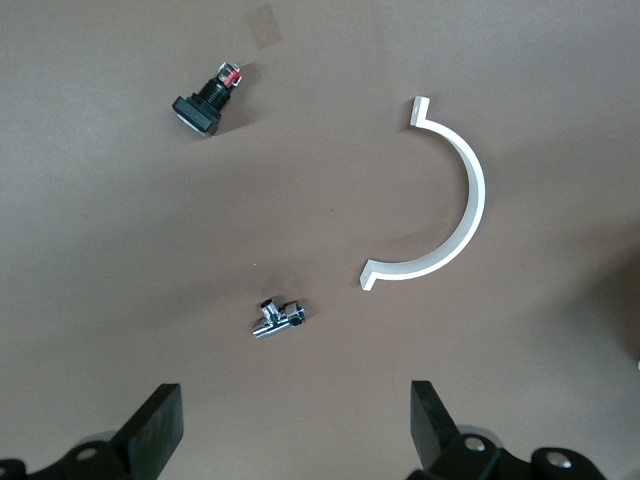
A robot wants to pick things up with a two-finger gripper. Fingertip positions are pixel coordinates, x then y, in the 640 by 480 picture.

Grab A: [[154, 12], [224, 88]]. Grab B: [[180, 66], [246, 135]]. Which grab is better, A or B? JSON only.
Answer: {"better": "B", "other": "finger_hits_object"}

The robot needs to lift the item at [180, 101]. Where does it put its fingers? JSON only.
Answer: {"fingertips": [[179, 89], [231, 118]]}

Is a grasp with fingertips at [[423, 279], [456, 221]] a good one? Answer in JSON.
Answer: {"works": false, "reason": "finger_hits_object"}

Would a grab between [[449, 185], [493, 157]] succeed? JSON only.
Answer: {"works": true}

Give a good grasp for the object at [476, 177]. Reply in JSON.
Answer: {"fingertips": [[452, 213], [483, 220]]}

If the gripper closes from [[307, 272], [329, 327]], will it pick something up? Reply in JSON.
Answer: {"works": false, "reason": "misses"}

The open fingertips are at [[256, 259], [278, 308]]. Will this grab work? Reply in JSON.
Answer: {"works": false, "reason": "finger_hits_object"}

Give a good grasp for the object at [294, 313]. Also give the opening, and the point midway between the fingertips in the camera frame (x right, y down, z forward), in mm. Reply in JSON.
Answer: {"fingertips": [[265, 291], [287, 336]], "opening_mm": 62, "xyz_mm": [-51, 77, 426]}

